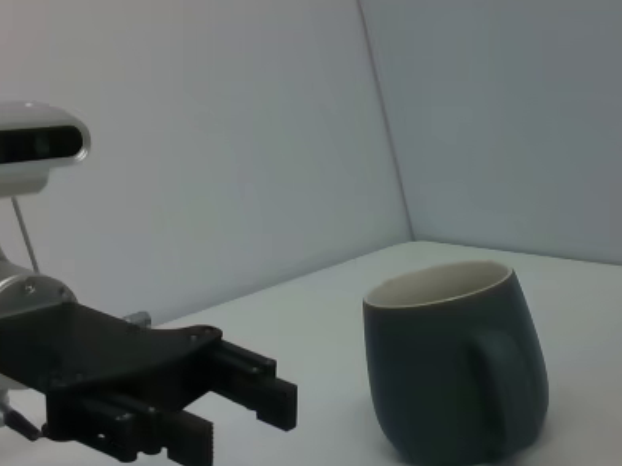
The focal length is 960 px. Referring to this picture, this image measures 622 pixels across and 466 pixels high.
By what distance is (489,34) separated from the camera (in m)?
0.840

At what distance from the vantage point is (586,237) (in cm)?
80.0

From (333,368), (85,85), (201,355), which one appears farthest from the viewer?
(85,85)

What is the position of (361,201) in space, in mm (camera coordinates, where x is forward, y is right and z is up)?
(1055, 56, 35)

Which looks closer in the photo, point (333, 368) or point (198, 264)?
point (333, 368)

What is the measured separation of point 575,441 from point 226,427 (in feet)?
0.767

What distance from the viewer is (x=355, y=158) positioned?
104.7cm

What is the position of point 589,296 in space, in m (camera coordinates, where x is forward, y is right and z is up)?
(0.715, 0.210, -0.048)

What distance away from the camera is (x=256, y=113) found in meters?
0.998

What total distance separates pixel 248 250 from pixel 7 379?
54.8 cm

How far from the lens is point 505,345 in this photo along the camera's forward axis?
465 millimetres

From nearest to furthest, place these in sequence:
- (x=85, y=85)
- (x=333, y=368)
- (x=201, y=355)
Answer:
(x=201, y=355)
(x=333, y=368)
(x=85, y=85)

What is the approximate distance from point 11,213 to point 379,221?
0.383 meters

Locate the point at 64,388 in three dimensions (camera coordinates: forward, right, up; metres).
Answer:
(0.405, -0.102, -0.065)

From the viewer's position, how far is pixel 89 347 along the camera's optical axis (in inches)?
17.21

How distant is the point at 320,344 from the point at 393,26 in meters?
0.376

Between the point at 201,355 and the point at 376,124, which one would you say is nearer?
the point at 201,355

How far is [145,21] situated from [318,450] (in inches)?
21.12

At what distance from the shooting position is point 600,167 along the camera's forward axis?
2.497 ft

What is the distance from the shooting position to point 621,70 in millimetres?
712

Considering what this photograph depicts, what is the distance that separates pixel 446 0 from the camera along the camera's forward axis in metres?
0.885

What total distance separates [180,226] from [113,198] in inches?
2.82

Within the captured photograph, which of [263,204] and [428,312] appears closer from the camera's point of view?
[428,312]
